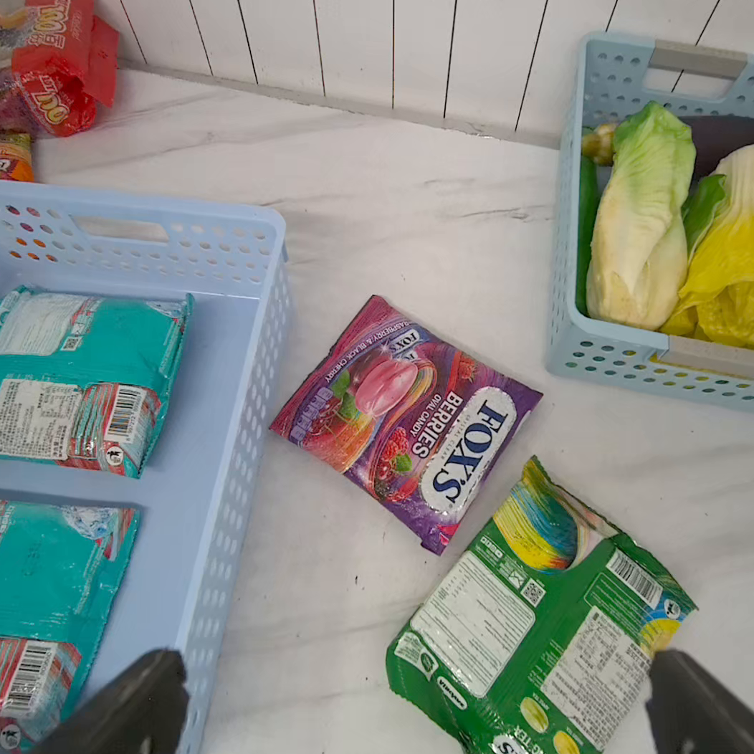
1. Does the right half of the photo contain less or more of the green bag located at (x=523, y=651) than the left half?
More.
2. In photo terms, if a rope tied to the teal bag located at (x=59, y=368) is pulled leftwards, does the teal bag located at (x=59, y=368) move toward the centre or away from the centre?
Away from the centre.
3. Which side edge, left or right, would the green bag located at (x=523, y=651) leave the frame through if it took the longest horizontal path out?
Left.
